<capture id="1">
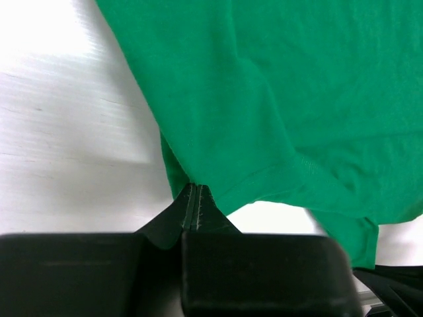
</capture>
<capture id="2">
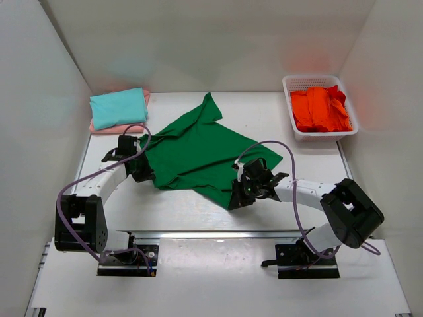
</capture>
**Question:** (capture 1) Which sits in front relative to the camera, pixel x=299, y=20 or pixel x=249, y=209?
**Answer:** Pixel x=299, y=20.

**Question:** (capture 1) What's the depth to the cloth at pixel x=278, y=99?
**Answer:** 195 mm.

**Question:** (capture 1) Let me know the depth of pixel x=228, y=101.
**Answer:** 178 mm.

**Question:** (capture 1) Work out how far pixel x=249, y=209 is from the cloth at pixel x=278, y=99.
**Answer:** 102 mm.

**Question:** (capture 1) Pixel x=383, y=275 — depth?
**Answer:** 325 mm.

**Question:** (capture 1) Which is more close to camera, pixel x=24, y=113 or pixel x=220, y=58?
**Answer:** Pixel x=24, y=113.

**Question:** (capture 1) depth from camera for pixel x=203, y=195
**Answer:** 123 mm.

